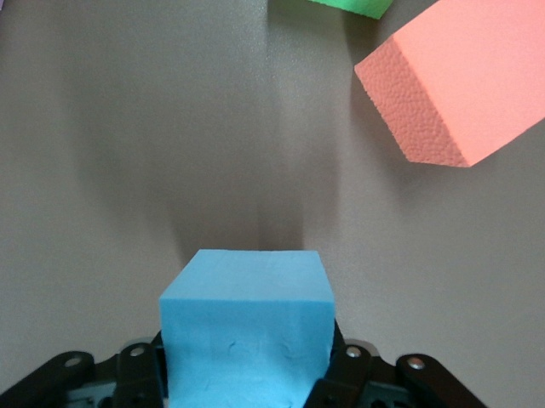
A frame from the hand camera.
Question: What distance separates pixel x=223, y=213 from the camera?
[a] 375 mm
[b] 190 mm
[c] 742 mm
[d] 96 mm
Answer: [b]

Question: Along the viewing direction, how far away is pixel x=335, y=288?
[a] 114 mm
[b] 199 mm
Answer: [b]

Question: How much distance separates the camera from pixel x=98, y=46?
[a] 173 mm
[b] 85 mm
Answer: [a]

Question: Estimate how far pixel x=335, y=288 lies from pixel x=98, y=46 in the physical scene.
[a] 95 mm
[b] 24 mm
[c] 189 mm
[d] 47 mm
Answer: [c]

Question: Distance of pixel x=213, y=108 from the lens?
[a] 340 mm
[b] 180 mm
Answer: [b]

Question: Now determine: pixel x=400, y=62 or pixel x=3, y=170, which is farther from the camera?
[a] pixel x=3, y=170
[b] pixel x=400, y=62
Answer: [a]

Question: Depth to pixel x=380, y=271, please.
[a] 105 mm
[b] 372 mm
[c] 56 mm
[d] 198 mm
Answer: [d]

